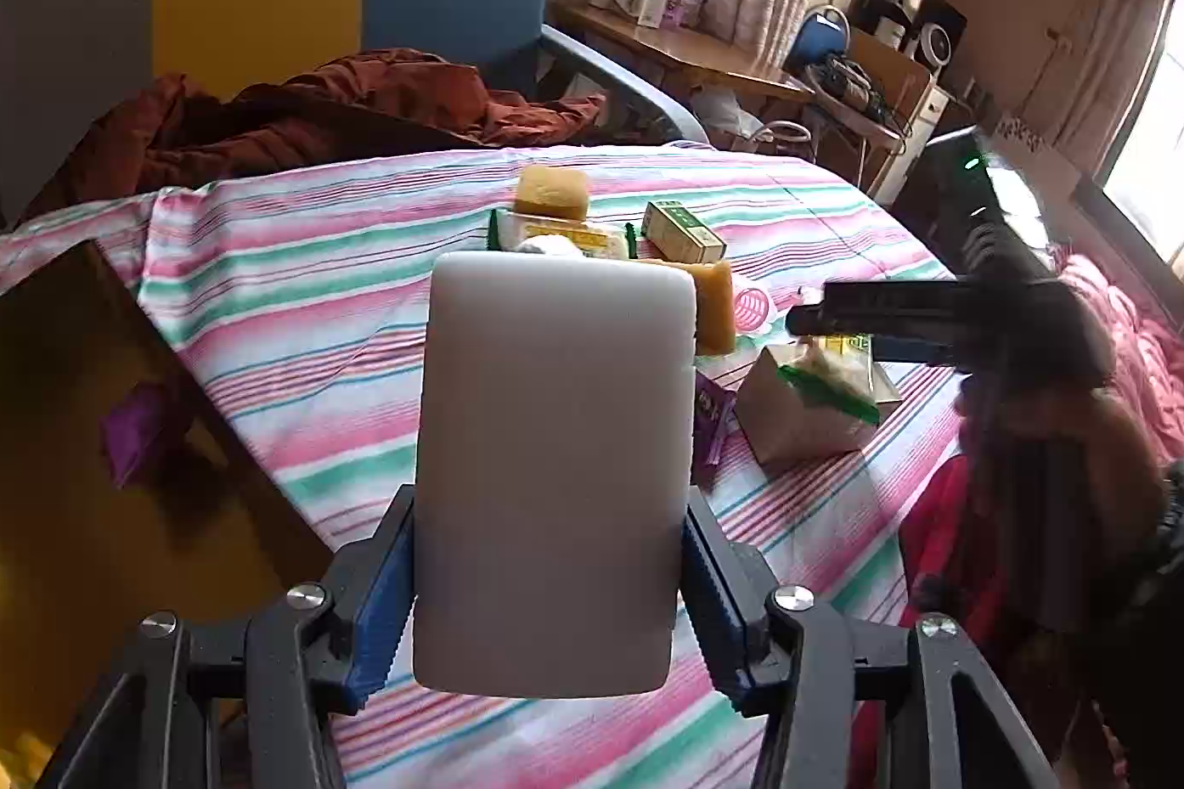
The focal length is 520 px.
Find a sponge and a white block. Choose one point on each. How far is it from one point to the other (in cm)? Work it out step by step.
Sponge: pixel (547, 190), depth ~ 37.3 cm
White block: pixel (556, 378), depth ~ 10.5 cm
Gap across the image ~ 12.6 cm
Depth gap = 37.3 - 10.5 = 26.8 cm
Distance = sqrt(gap across the image**2 + depth gap**2) = sqrt(12.6**2 + 26.8**2) = 29.6 cm
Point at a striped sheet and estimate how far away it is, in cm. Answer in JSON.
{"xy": [287, 286], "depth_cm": 29.8}
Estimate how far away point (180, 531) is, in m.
0.18
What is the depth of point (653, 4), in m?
1.06
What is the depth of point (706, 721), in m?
0.17
